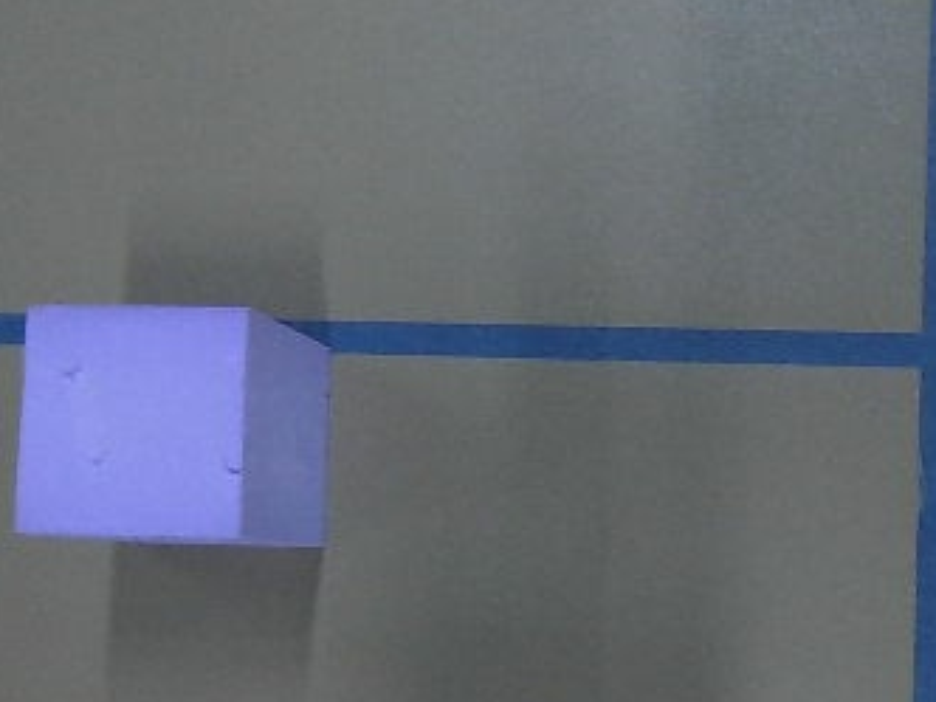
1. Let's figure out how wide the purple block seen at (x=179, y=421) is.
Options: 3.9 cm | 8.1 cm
8.1 cm
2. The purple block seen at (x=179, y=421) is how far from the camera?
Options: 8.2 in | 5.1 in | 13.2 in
13.2 in
